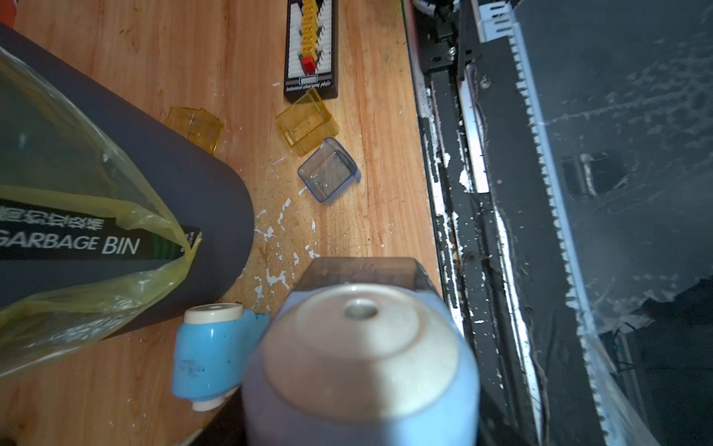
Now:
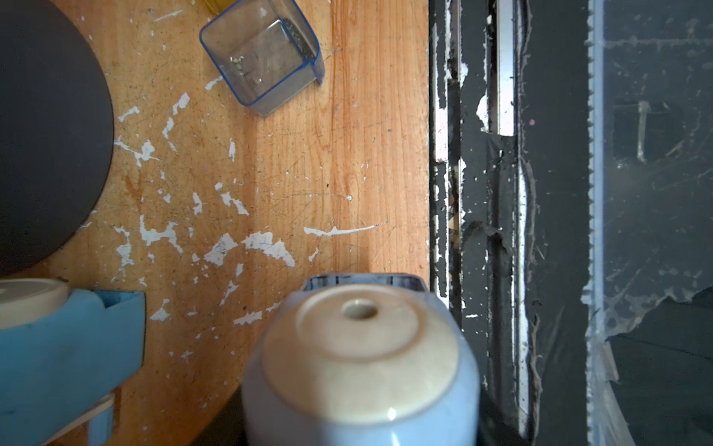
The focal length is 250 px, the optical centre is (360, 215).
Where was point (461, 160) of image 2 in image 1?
[454, 212]
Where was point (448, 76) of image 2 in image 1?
[438, 162]
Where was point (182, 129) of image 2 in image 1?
[287, 217]
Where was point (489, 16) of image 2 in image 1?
[460, 121]
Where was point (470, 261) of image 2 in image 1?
[471, 281]
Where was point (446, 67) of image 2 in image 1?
[435, 157]
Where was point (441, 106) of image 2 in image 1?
[435, 181]
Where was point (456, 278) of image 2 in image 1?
[463, 294]
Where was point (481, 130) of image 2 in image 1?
[465, 191]
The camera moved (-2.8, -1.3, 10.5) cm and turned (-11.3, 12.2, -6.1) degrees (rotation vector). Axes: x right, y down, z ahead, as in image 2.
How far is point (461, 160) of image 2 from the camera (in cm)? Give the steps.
Match in image 1: (454, 212)
Lens distortion: small
Without the rotation = (454, 212) rotated by (11.3, -12.2, 6.1) degrees = (400, 170)
Shift in x = 400 - 461 = -61 px
Pixels from centre = 400 - 360 = 40 px
Depth = (focal length · move right - pixels from centre · move ahead) / shift = (250 · (-2.8) - 40 · 10.5) / (-61) = (-700 - 420) / (-61) = -1120 / (-61) = 18.4 cm
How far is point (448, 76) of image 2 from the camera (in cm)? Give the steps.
Match in image 1: (438, 162)
Lens distortion: small, but non-square pixels can throw off triangulation
Depth ≈ 18.1 cm
